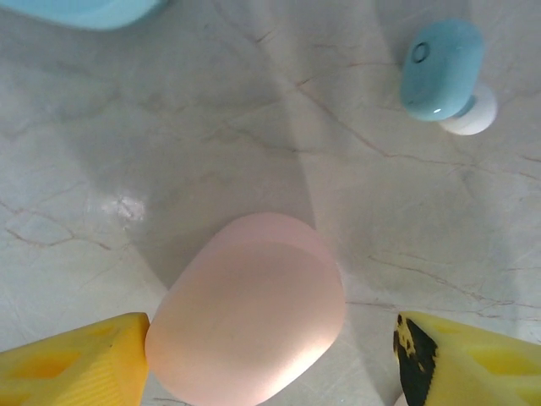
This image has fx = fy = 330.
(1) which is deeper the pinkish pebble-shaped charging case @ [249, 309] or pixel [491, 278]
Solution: Pixel [491, 278].
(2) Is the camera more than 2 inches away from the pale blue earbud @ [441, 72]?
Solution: Yes.
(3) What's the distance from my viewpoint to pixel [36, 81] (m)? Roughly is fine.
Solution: 0.09 meters.
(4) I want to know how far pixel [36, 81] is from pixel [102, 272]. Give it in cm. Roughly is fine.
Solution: 6 centimeters.
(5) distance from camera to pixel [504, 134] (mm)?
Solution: 87 millimeters.
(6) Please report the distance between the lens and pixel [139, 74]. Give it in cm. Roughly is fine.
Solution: 9 centimeters.
